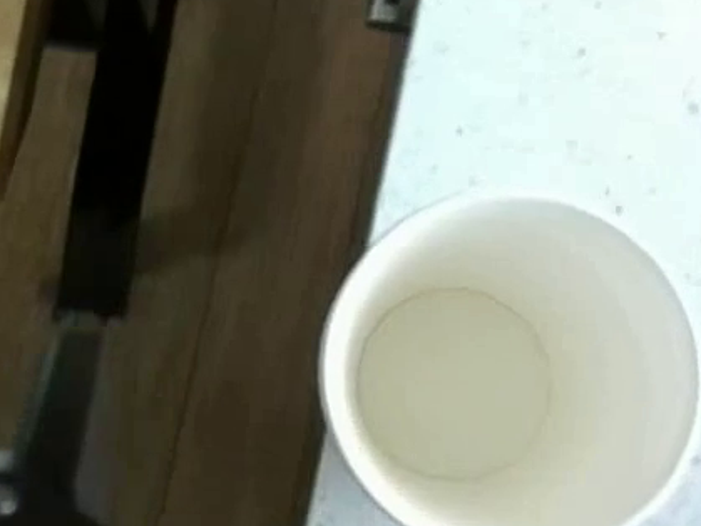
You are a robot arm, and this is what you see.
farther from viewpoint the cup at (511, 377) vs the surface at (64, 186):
surface at (64, 186)
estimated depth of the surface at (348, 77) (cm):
138
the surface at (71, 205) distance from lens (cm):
135
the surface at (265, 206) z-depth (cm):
136
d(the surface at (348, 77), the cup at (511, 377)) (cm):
100
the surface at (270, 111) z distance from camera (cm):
137
